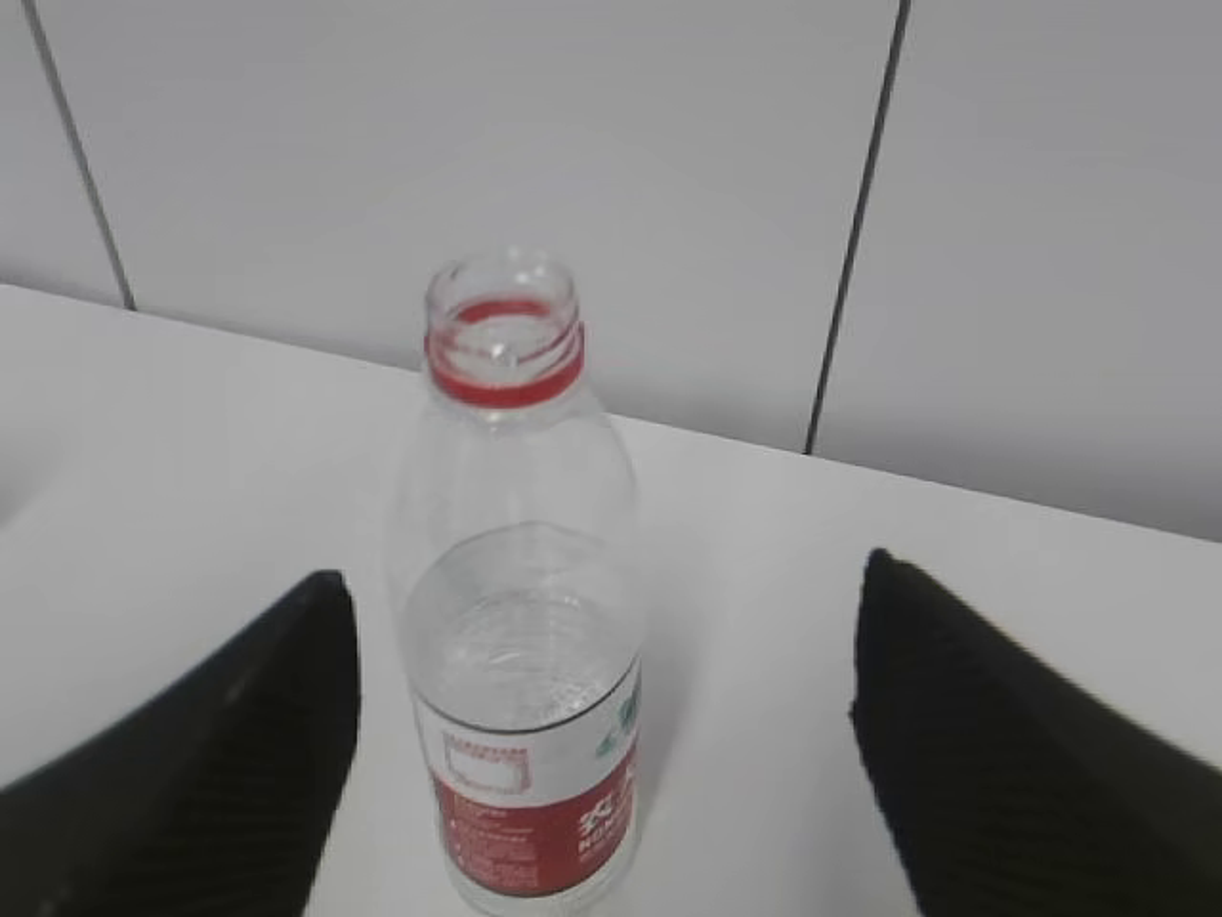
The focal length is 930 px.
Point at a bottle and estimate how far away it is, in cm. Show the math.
Position in the image: (520, 621)
Endpoints: (391, 590), (633, 576)
Size in pixels = √((633 - 391)² + (590 - 576)²) = 242 px
Actual size ≈ 5.6 cm
Distance from the camera = focal length × actual size / size in pixels = 930 × 5.6 / 242 = 21.5 cm
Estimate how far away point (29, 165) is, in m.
0.530
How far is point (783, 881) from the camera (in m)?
0.317
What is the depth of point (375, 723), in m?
0.360
